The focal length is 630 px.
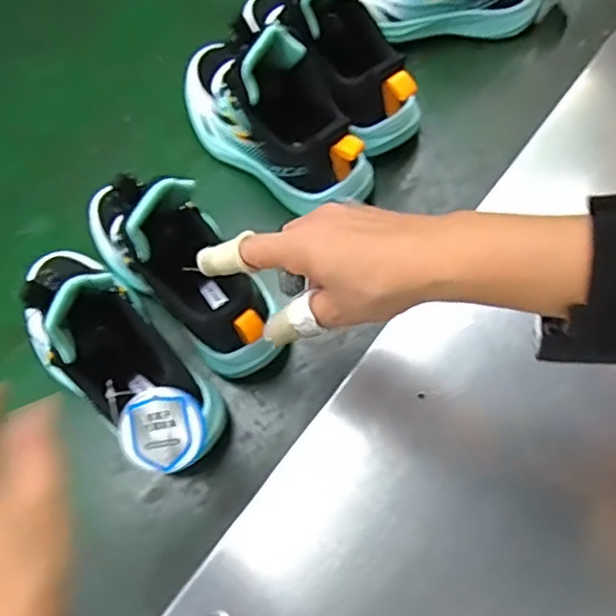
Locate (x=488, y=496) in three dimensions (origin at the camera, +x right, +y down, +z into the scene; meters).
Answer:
(0.173, 0.180, 0.602)

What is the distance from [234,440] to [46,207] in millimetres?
284

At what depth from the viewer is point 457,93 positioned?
577mm

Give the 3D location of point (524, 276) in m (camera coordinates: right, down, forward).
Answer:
(0.098, -0.014, 0.284)

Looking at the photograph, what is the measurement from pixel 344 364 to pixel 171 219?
0.17 m

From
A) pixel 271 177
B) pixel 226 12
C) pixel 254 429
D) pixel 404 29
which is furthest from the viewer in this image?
pixel 226 12

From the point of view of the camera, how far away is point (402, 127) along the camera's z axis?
526mm

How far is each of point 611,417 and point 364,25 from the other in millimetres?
390

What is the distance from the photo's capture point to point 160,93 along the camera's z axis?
619mm

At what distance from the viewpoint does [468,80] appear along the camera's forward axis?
1.917 feet

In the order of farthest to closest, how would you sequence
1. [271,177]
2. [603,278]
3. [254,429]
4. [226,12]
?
[226,12] > [271,177] > [254,429] > [603,278]

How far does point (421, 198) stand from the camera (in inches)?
20.80

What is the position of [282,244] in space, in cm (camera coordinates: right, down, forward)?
(-1.4, -3.5, 35.0)

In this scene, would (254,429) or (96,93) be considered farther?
(96,93)

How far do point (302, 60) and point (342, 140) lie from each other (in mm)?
81

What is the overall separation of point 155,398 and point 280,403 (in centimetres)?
12.2

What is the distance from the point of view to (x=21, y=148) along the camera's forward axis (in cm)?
57.8

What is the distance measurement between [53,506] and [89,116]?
0.44 meters

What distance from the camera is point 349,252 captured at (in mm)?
321

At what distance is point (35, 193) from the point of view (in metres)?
0.57

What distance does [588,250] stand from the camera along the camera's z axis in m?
0.28

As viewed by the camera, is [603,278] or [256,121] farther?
[256,121]

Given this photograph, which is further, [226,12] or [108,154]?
[226,12]
